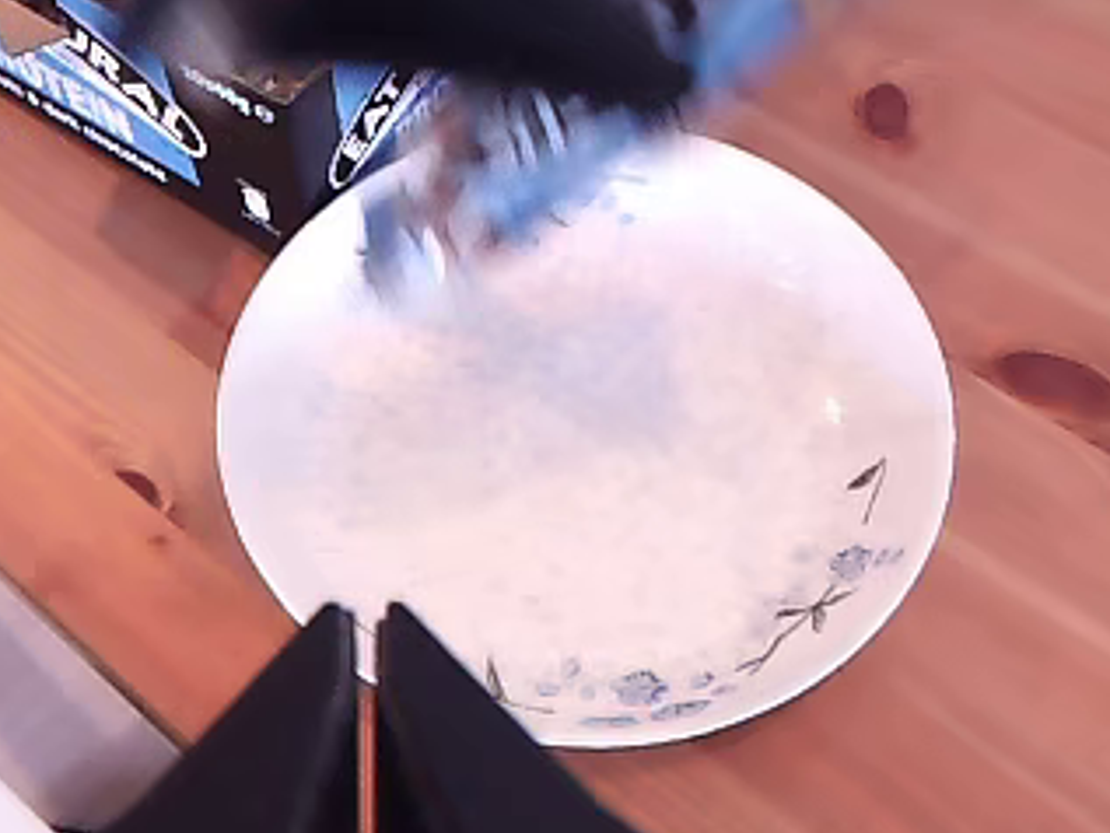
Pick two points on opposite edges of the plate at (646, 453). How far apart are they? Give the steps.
Actual span ≈ 19.0 cm
Opposite edges: (226, 489), (950, 409)
Apparent span = √((950 - 226)² + (489 - 409)²) = 728 px
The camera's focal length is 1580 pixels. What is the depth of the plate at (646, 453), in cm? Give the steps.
Distance = focal length · actual span / apparent span = 1580 · 19.0 / 728 = 41.2 cm
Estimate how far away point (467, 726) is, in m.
0.106
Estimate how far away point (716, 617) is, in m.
0.415
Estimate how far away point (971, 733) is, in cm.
40.1
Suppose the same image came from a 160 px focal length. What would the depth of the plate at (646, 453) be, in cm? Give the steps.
Distance = focal length · actual span / apparent span = 160 · 19.0 / 728 = 4.2 cm
